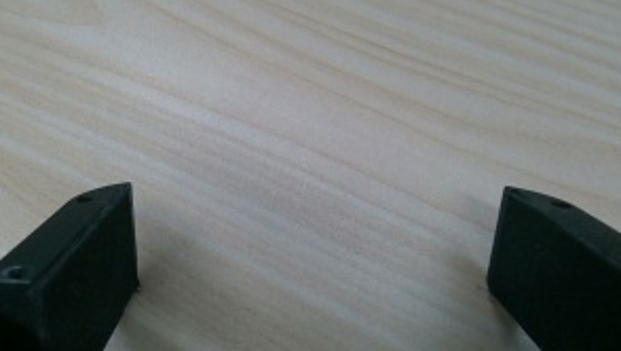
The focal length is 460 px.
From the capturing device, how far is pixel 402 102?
13.0cm

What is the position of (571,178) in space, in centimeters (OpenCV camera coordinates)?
(6.5, 0.1, 12.1)

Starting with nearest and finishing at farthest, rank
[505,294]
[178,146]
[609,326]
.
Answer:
[609,326], [505,294], [178,146]

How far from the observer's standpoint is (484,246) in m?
0.11

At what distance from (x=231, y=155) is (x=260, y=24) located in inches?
1.88

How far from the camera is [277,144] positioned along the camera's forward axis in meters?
0.12

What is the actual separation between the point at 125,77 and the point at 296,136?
0.172 ft

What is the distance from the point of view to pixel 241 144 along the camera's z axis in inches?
4.67

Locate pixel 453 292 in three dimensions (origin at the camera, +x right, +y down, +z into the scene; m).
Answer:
(0.031, 0.026, 0.105)

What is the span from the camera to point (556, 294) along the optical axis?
78 millimetres

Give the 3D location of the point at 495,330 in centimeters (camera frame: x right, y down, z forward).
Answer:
(3.9, 3.3, 10.1)

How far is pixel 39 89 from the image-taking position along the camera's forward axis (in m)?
0.12

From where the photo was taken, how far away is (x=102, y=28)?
0.443 feet

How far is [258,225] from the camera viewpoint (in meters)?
0.11

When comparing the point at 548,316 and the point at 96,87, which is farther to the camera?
the point at 96,87

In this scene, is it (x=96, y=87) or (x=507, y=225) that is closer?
(x=507, y=225)

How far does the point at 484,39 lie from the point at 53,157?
12.8 centimetres

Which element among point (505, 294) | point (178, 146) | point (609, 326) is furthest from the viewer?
point (178, 146)

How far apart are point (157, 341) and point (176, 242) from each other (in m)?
0.02

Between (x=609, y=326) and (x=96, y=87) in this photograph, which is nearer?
(x=609, y=326)

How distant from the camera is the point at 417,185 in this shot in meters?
0.12

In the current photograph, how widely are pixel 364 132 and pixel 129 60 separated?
0.07 meters

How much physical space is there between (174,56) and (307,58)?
0.04 m
